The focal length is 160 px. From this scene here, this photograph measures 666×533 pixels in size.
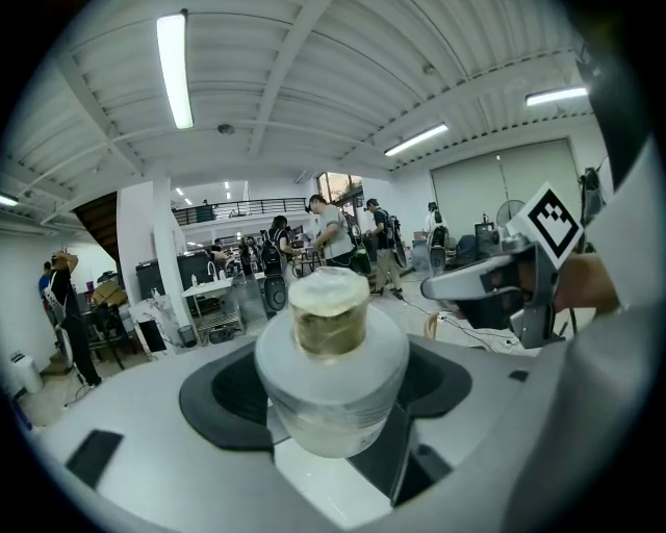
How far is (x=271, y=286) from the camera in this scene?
6.251ft

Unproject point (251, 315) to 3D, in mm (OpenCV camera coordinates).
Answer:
(-1344, 903, 2405)

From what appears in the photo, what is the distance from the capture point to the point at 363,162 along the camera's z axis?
11.013ft

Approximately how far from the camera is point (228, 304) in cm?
220.2

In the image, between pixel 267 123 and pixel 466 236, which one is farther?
pixel 466 236

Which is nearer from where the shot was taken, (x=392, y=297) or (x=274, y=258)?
(x=274, y=258)

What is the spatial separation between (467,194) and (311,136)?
364.9 centimetres

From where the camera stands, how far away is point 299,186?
6.842 metres

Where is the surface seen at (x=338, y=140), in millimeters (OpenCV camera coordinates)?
(132, -2139, 2332)

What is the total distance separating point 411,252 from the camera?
146.94 inches

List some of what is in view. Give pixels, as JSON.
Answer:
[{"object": "bottle", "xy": [331, 359]}]

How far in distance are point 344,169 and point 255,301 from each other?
328.5 cm

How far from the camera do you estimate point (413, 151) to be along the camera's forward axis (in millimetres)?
2919

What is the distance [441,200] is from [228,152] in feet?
15.494

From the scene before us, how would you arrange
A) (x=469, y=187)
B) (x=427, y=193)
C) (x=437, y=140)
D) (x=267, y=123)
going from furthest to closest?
(x=427, y=193) → (x=469, y=187) → (x=437, y=140) → (x=267, y=123)

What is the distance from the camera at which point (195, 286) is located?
189.2 cm

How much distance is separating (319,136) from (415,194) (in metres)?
2.950

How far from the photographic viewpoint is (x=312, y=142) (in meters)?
2.283
